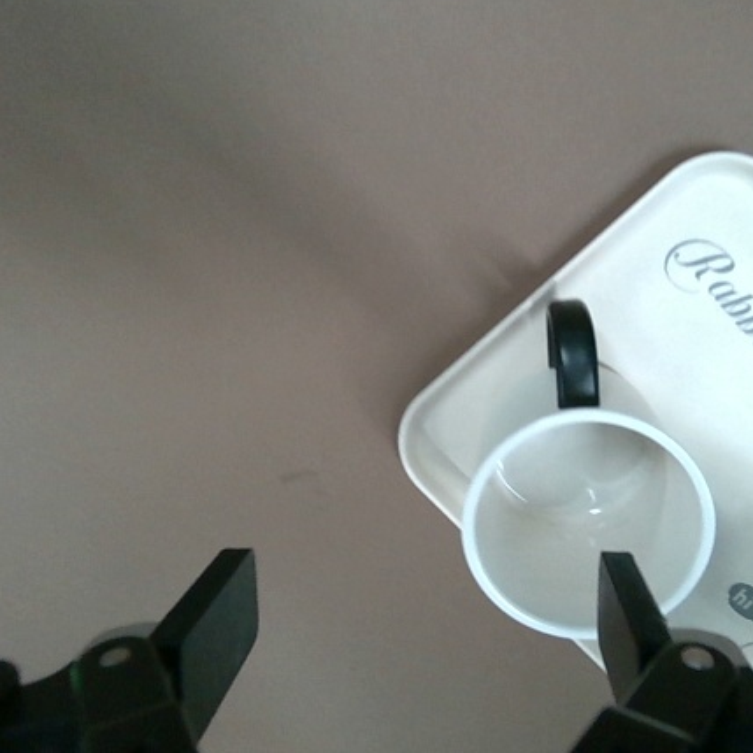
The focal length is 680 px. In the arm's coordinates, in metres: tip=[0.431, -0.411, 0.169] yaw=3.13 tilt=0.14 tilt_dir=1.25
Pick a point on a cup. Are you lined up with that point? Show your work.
Cup: at (581, 480)
Where the gripper would land: (462, 390)
Offset right in the picture ≈ 0.058 m
Offset up in the picture ≈ -0.047 m
Picture right, in the arm's axes = (cos(yaw), sin(yaw)) = (cos(3.13), sin(3.13)) = (-1.000, 0.012)
Picture up, in the arm's axes = (-sin(yaw), cos(yaw)) = (-0.012, -1.000)
Move = offset right · picture right + offset up · picture up = 0.058 · (-1.000, 0.012) + (-0.047) · (-0.012, -1.000) = (-0.057, 0.048) m
New position = tip + move = (0.431, -0.411) + (-0.057, 0.048) = (0.374, -0.363) m
Length of the move = √((-0.057)² + 0.048²) = 0.075 m
Lined up (within 0.02 m)? 0.075 ≥ 0.02, so no
